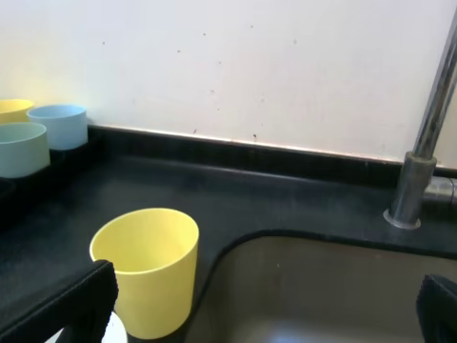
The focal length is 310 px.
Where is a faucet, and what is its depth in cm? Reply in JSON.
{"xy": [422, 187], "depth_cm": 38.4}
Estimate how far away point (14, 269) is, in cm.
30.7
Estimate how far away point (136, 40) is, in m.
0.465
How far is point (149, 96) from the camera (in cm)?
50.2
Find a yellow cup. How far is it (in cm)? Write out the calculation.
Position in the image: (147, 241)
Edges: (130, 212), (181, 324)
Size in the image = sqrt((181 - 130)^2 + (324 - 212)^2) = 123 px
Actual size ≈ 10.2 cm
Distance = focal length * actual size / size in the image = 310 * 10.2 / 123 = 25.7 cm
